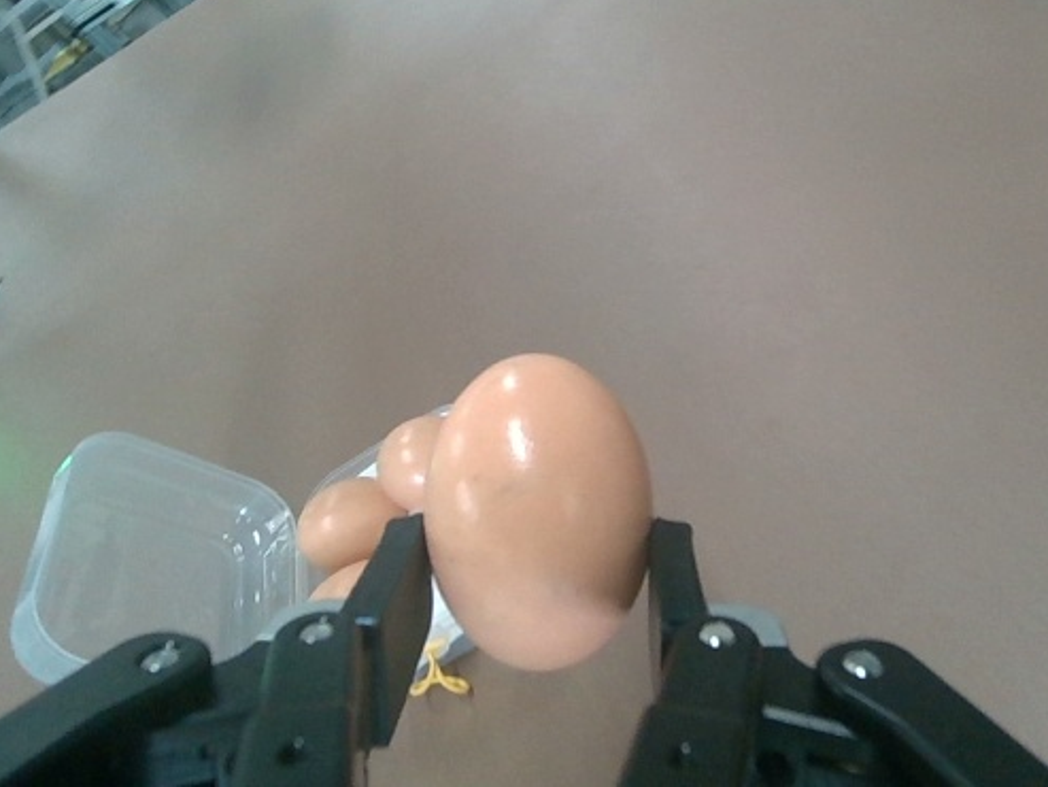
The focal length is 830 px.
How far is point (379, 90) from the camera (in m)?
0.727
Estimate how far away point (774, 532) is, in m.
0.311
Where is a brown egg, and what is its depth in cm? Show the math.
Position in the image: (538, 479)
Edges: (537, 356), (537, 668)
Span in the image = 668 − 356 = 312 px
Actual span ≈ 5.6 cm
Distance from the camera = focal length × actual span ÷ span in the image = 830 × 5.6 ÷ 312 = 14.9 cm
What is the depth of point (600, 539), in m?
0.141
